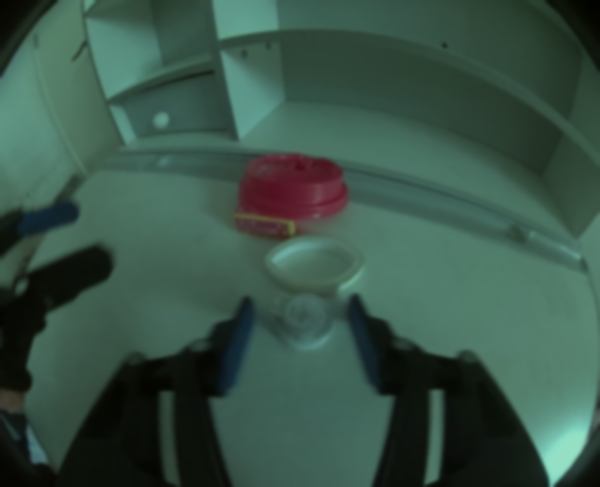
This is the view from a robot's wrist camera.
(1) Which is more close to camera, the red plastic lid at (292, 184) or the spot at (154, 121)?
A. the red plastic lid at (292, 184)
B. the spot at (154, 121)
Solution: A. the red plastic lid at (292, 184)
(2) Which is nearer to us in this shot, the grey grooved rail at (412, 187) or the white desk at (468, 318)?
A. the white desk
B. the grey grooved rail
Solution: A. the white desk
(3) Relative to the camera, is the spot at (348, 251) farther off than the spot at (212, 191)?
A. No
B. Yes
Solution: A. No
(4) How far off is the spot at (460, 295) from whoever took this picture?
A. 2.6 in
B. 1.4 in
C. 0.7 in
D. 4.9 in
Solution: D. 4.9 in
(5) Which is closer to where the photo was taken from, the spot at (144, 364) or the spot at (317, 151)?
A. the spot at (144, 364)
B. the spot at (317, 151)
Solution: A. the spot at (144, 364)
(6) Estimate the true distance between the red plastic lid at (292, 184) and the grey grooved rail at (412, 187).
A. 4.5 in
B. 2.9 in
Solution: A. 4.5 in
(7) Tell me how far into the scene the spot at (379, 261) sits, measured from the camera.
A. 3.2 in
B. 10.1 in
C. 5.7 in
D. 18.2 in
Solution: C. 5.7 in
